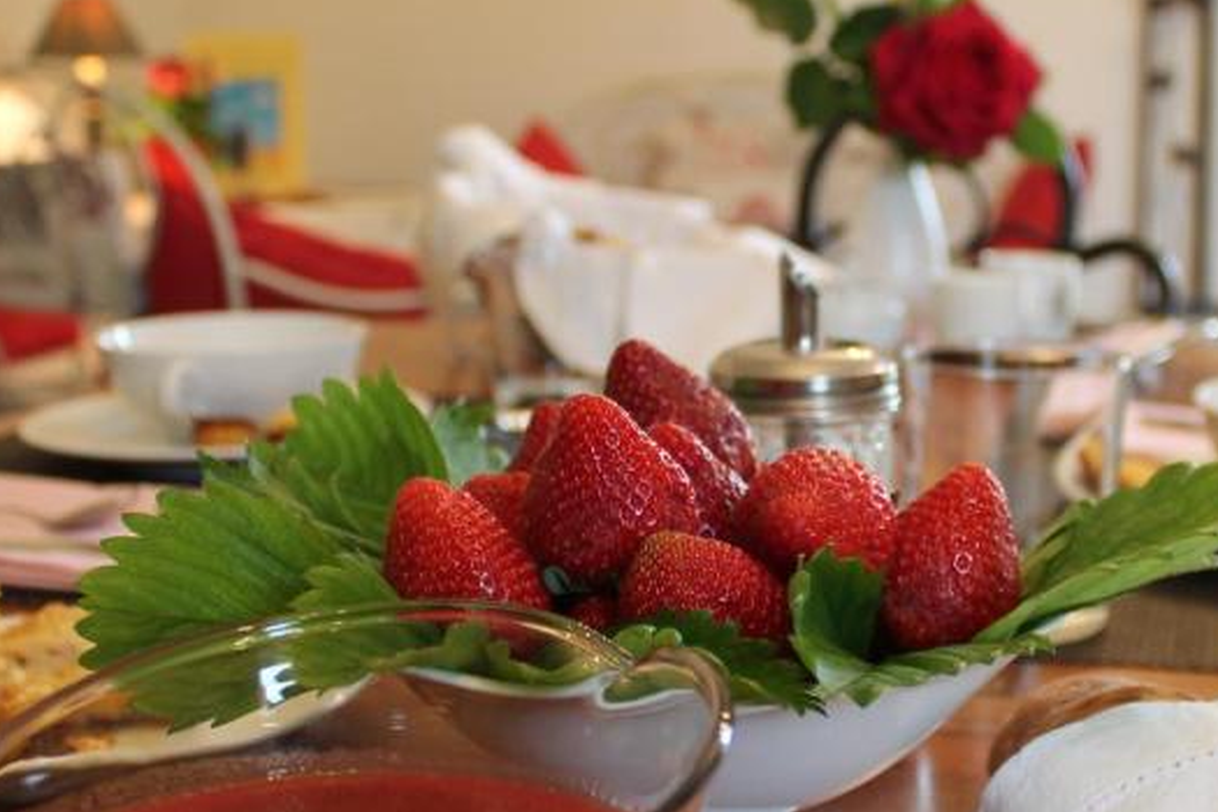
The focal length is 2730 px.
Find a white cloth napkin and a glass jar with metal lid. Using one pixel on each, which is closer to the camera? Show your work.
White cloth napkin: pixel (604, 258), depth ≈ 141.8 cm
Glass jar with metal lid: pixel (815, 386), depth ≈ 93.1 cm
Depths: 93.1 < 141.8
Closer: glass jar with metal lid
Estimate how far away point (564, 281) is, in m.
1.420
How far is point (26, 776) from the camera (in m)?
0.662
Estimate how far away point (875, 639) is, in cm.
77.0
